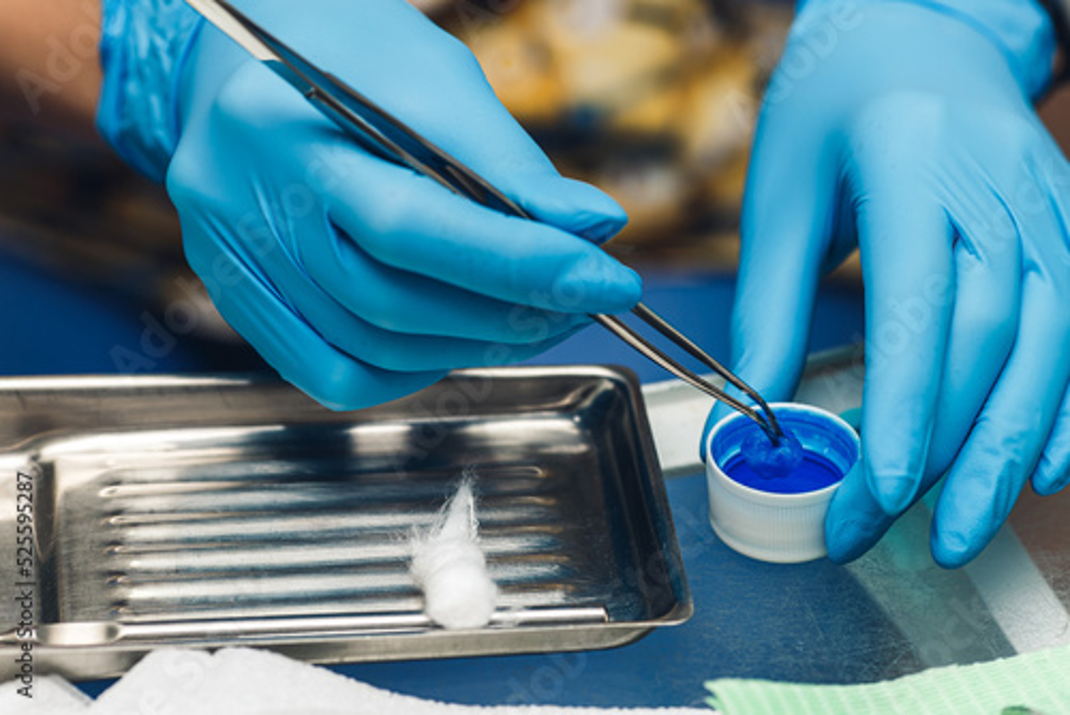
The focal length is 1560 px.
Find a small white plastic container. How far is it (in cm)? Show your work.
Position in the image: (777, 510)
Opposite edges: (739, 551), (822, 409)
Apparent size = √((822 − 739)² + (551 − 409)²) = 164 px
True size ≈ 3.2 cm
Depth = focal length × true size / apparent size = 1560 × 3.2 / 164 = 30.4 cm
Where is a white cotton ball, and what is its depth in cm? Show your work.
Position in the image: (454, 566)
Opposite edges: (459, 626), (461, 484)
Apparent size = √((461 − 459)² + (626 − 484)²) = 142 px
True size ≈ 2.6 cm
Depth = focal length × true size / apparent size = 1560 × 2.6 / 142 = 28.6 cm
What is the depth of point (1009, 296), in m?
0.297
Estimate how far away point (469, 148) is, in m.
0.281
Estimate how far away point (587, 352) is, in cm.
37.6
